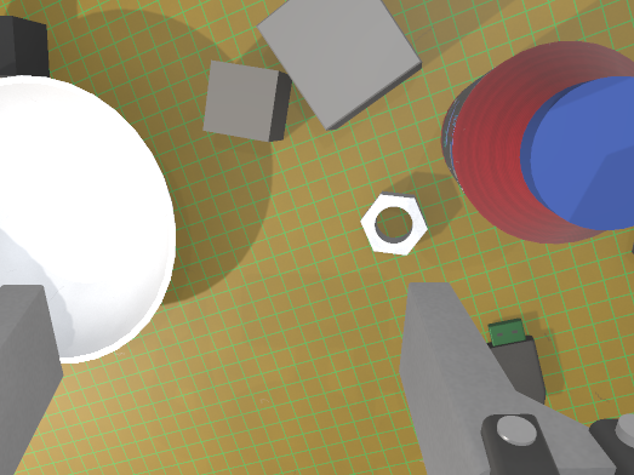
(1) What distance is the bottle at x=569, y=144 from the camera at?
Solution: I'd say 119 millimetres.
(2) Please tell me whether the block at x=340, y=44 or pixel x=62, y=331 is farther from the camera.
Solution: Pixel x=62, y=331 is the more distant one.
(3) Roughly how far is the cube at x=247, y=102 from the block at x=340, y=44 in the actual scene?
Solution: Looks like 45 millimetres.
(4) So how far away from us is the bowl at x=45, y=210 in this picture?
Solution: Roughly 299 millimetres.
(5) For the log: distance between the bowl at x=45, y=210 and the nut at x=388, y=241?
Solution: Straight line: 175 millimetres.
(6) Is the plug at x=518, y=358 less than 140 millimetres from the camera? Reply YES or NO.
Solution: NO
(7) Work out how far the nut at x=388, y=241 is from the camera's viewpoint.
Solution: 267 millimetres or so.
